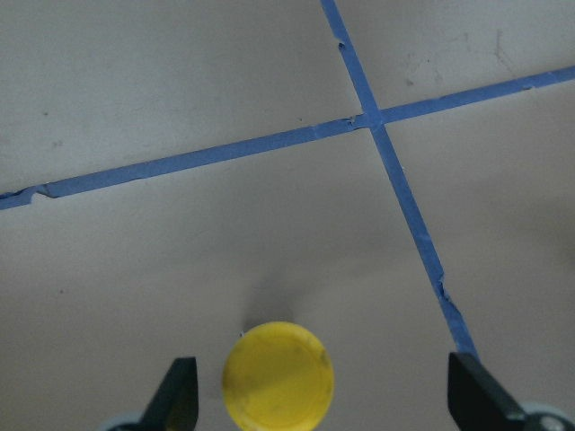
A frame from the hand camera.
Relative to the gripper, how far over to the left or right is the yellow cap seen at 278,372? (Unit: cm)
Left 1.6 cm
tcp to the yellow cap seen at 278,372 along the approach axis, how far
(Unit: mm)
About 6 mm
